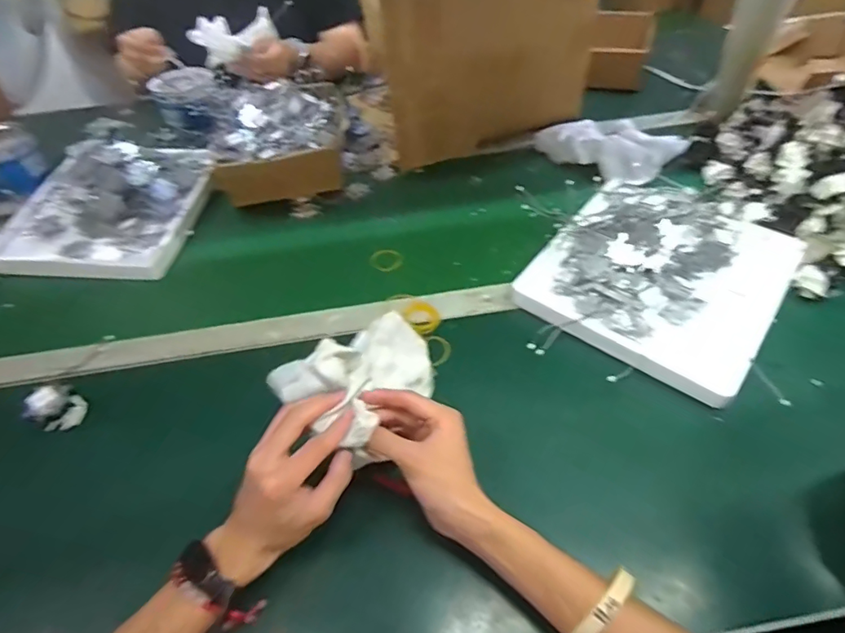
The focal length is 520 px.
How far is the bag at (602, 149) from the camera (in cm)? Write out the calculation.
Opposite edges: (533, 137), (689, 145)
Actual span ≈ 24.2 cm
Span in the image = sqrt((689 - 533)^2 + (145 - 137)^2) = 156 px
Distance from the camera = focal length * actual span / span in the image = 520 * 24.2 / 156 = 80.7 cm
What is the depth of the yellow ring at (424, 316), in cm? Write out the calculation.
Opposite edges: (407, 304), (434, 331)
Actual span ≈ 4.4 cm
Span in the image = sqrt((434 - 407)^2 + (331 - 304)^2) = 38 px
Distance from the camera = focal length * actual span / span in the image = 520 * 4.4 / 38 = 60.2 cm
